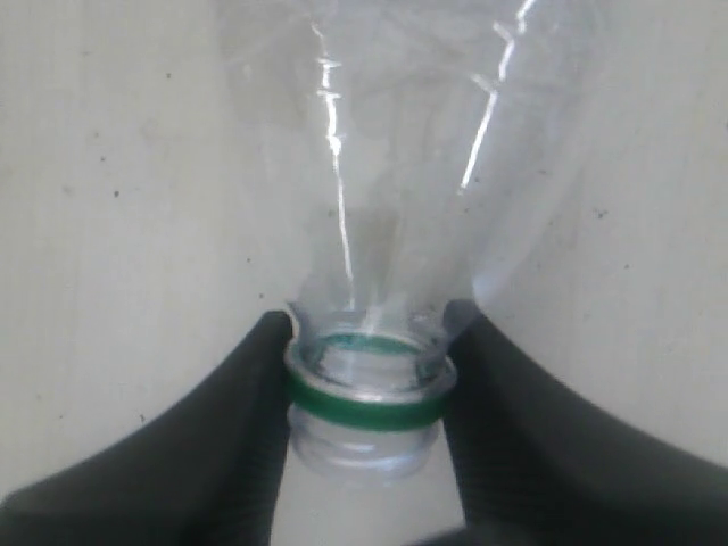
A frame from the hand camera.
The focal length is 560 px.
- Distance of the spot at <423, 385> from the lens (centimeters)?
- 10.2 cm, roughly.
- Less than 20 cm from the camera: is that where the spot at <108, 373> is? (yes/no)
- yes
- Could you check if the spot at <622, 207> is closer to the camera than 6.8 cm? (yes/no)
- no
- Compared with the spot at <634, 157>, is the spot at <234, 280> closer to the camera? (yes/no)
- no
